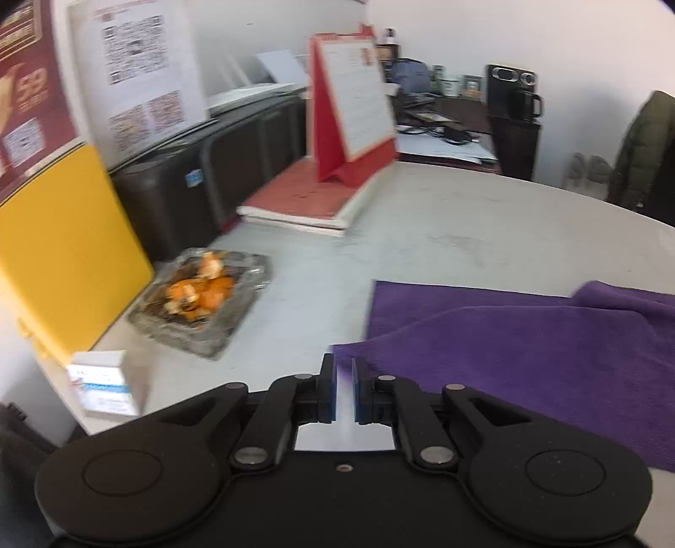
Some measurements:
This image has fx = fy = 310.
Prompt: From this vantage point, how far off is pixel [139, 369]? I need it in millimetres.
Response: 297 millimetres.

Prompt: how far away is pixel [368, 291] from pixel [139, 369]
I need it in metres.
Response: 0.283 metres.

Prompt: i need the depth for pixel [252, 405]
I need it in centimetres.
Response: 8.5 centimetres.

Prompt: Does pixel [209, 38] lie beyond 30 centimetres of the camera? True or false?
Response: True.

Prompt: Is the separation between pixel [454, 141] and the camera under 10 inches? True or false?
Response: False.

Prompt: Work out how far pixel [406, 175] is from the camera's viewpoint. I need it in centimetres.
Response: 57.4 centimetres.

